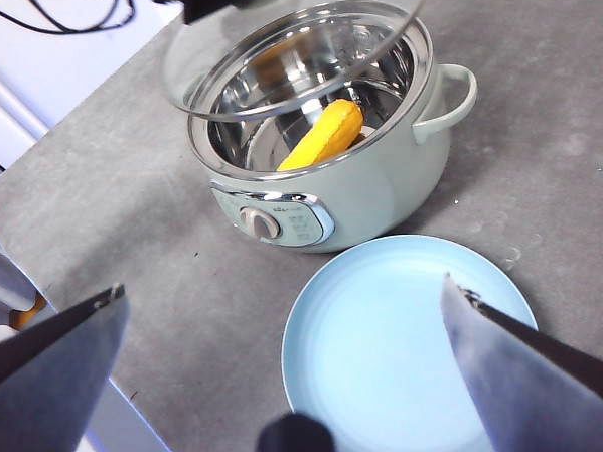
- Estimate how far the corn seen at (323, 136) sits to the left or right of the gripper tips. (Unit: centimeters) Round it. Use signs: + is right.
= +3
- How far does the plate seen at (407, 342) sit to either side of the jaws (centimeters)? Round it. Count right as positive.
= +10
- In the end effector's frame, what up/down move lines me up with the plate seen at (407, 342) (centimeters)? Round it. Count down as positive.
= +17
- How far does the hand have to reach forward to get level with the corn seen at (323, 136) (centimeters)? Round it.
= 33
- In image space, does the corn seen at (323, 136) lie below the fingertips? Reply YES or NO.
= NO
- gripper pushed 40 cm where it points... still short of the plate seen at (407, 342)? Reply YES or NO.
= NO
